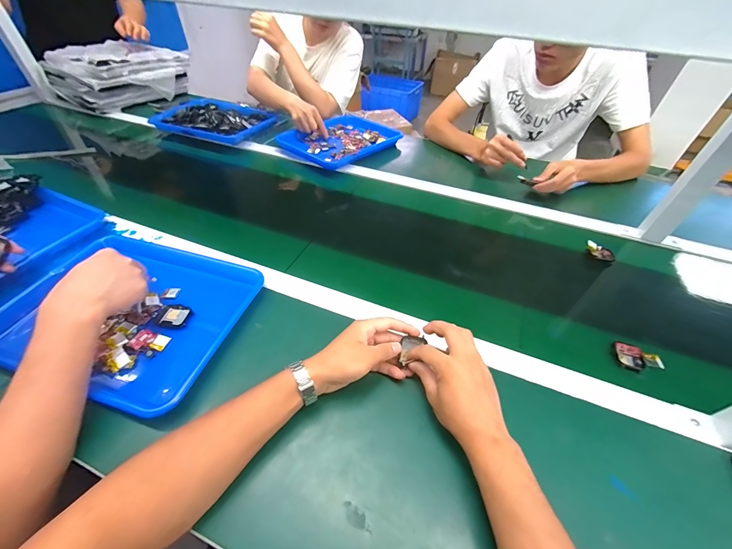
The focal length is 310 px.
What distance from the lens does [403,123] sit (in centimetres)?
213.0

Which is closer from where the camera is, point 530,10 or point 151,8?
point 530,10

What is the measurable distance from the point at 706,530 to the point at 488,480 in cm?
26.3

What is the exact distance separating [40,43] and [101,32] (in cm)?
20.1

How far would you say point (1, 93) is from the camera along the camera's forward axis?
51.28 inches

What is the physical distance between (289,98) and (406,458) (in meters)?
0.94

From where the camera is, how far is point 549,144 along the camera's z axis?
939mm

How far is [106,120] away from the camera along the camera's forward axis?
1033 mm

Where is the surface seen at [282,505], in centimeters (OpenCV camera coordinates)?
(-8.6, 23.8, 31.7)

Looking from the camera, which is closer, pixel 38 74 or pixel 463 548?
pixel 463 548

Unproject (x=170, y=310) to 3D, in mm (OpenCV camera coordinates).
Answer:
(-296, 55, 466)

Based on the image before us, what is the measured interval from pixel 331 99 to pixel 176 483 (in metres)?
1.05

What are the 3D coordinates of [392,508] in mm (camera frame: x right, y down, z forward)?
(27, 243, 320)

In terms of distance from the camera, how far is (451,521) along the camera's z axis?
1.017 feet

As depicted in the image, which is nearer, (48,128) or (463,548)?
(463,548)

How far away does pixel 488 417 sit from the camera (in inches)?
12.62

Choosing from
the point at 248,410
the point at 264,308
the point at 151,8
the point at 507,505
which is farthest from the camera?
the point at 151,8

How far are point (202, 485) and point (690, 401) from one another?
0.59 metres

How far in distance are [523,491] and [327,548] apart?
0.19 m

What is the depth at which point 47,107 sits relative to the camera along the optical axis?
100.9cm

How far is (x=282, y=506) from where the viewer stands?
317 mm

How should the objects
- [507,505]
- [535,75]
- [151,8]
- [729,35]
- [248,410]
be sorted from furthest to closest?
[151,8], [535,75], [248,410], [507,505], [729,35]

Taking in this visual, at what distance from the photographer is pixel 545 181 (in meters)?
0.72
